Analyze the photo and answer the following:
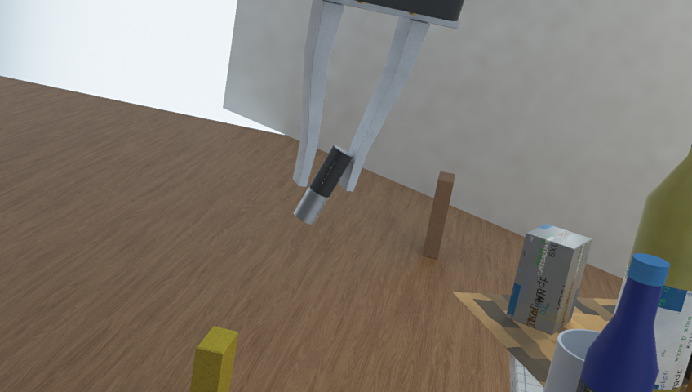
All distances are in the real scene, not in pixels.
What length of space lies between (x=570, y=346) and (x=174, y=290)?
2294 mm

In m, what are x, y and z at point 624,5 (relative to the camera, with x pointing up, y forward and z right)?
(0.845, 3.910, 1.236)

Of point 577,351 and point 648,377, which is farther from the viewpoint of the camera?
point 577,351

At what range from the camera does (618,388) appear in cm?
72.8

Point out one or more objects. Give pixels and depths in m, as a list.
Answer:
- bottle (628, 334): 0.728 m
- battery (323, 184): 0.540 m

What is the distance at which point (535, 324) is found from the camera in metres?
1.148

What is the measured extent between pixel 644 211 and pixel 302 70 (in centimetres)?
463.9

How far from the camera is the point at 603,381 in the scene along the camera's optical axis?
73.4 centimetres

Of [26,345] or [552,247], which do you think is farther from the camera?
[26,345]

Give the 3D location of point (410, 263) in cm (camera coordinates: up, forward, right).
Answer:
(-28.4, 371.3, 27.0)

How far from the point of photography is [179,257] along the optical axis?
332.7 centimetres

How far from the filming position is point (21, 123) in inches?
188.12

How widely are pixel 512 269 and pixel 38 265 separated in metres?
1.974

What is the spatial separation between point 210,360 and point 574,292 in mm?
1220

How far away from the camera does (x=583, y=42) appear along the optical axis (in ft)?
13.344

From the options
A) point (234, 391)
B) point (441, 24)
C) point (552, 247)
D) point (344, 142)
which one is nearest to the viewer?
point (441, 24)

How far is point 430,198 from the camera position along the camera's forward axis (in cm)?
475.6

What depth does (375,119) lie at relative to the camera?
53.5cm
